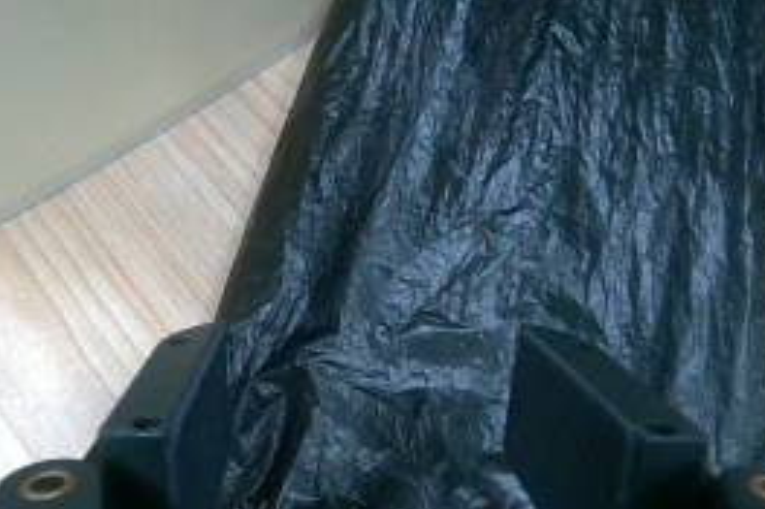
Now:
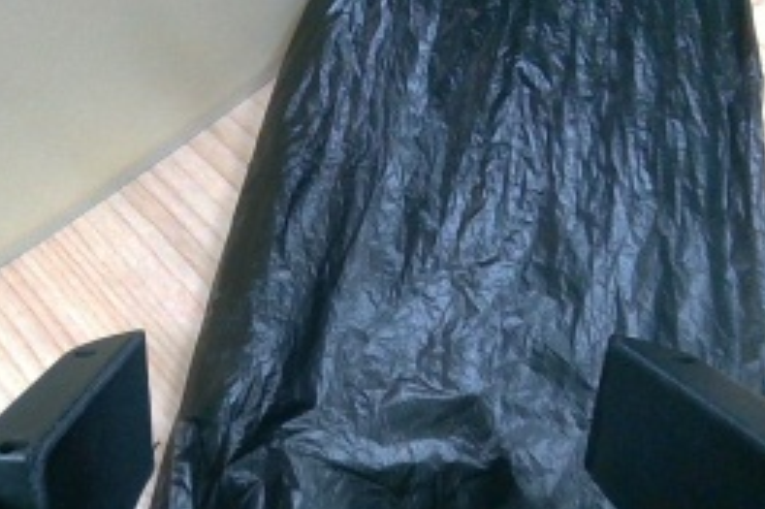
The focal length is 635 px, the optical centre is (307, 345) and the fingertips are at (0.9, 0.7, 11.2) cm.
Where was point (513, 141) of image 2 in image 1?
[542, 100]
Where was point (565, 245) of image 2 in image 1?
[586, 199]
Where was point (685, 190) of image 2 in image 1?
[707, 154]
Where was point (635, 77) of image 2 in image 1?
[666, 46]
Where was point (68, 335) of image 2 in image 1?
[112, 258]
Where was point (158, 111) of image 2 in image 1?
[207, 57]
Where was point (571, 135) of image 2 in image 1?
[599, 97]
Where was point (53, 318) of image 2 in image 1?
[100, 242]
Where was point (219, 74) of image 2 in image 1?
[266, 24]
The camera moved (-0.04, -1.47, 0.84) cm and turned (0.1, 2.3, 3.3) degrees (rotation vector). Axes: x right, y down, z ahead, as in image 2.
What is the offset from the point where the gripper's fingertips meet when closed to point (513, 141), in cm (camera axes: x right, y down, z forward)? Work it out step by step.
In image 1: (542, 100)
Lens distortion: small
Corrected for the turn = (542, 100) rotated by (-0.1, -2.3, -3.3) degrees = (499, 92)
Disparity in y = 92 - 141 = -49 px
Pixels from centre = 92 - 345 = -253 px
Depth = (focal length * move down - pixels from centre * move ahead) / disparity = (635 * (-1.47) - (-253) * 0.84) / (-49) = (-933.45 - (-212.52)) / (-49) = -720.93 / (-49) = 14.7 cm
Right of the camera = (x - centre x) * depth / focal length = (513 - 307) * 14.7 / 635 = 4.8 cm
Down from the camera = (y - centre y) * depth / focal length = (141 - 345) * 14.7 / 635 = -4.7 cm
From the fingertips = (right, down, depth) - fingertips = (4.8, -4.7, 14.7) - (0.9, 0.7, 11.2) = (3.9, -5.4, 3.5) cm
Between the fingers? no
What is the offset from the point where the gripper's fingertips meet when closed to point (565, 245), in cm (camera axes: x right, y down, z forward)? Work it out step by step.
In image 1: (586, 199)
Lens distortion: small
Corrected for the turn = (586, 199) rotated by (-0.1, -2.3, -3.3) degrees = (547, 188)
Disparity in y = 188 - 245 = -57 px
Pixels from centre = 188 - 345 = -157 px
Depth = (focal length * move down - pixels from centre * move ahead) / disparity = (635 * (-1.47) - (-157) * 0.84) / (-57) = (-933.45 - (-131.88)) / (-57) = -801.57 / (-57) = 14.1 cm
Right of the camera = (x - centre x) * depth / focal length = (565 - 307) * 14.1 / 635 = 5.7 cm
Down from the camera = (y - centre y) * depth / focal length = (245 - 345) * 14.1 / 635 = -2.2 cm
From the fingertips = (right, down, depth) - fingertips = (5.7, -2.2, 14.1) - (0.9, 0.7, 11.2) = (4.8, -2.9, 2.9) cm
Between the fingers? no
